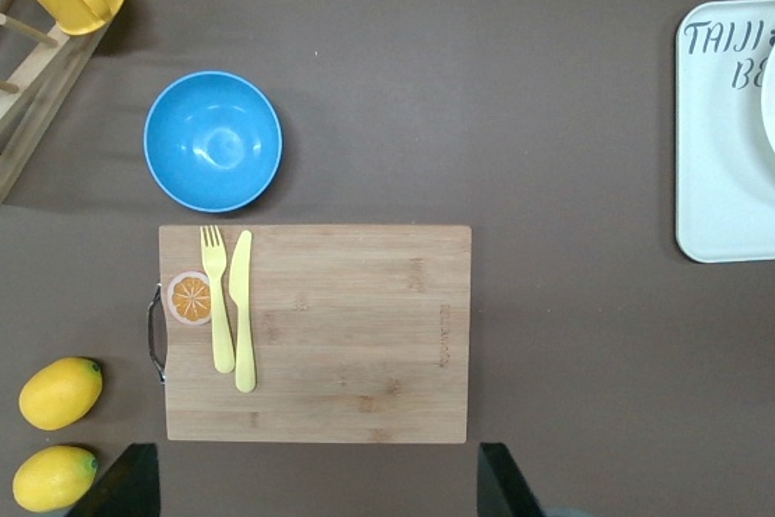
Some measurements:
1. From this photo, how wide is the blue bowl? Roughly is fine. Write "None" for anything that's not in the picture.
14 centimetres
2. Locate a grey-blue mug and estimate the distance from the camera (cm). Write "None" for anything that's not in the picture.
None
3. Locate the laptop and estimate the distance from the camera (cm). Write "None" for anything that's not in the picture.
None
